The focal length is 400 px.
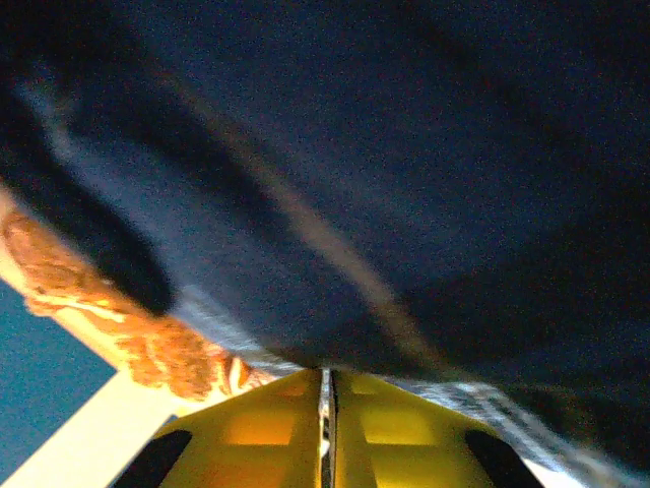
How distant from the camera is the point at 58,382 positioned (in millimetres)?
521

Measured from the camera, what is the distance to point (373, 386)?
0.079m

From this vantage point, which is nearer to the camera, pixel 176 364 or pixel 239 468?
pixel 239 468

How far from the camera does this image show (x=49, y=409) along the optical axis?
51.9 centimetres

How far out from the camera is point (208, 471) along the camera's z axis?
5.7 centimetres

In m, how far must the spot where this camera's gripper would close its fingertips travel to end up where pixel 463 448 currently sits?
0.041

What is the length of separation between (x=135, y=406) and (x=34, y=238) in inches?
13.31

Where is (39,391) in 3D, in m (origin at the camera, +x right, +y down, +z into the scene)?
(-0.365, 0.190, 0.507)

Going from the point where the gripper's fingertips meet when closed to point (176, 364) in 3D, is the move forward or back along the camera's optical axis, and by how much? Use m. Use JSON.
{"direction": "forward", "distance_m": 0.397}

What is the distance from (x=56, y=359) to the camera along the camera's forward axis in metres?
0.516

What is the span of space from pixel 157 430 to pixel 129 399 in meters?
0.081

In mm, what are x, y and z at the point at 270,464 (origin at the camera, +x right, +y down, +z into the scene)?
(-8, 33, 59)

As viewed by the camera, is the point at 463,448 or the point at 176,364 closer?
the point at 463,448

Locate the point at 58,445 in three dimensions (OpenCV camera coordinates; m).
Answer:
(-0.357, 0.272, 0.533)

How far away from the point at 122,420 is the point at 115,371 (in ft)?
0.262

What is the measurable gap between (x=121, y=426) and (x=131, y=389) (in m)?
0.056

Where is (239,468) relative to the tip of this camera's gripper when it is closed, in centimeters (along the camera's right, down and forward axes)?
(-1.4, 0.0, -3.5)

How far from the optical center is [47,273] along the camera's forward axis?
0.381 metres

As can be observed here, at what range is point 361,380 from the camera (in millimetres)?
83

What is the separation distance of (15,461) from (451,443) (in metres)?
0.649

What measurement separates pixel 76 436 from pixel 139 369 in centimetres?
13.4

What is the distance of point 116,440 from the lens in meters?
0.586

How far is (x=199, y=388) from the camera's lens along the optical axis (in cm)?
48.6
